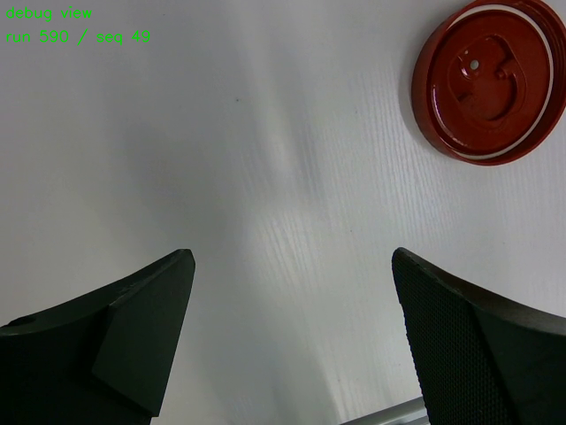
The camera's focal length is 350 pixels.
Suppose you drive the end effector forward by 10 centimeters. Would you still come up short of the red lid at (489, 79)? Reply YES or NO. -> YES
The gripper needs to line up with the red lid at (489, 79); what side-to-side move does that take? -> For the red lid at (489, 79): 14.8 centimeters right.
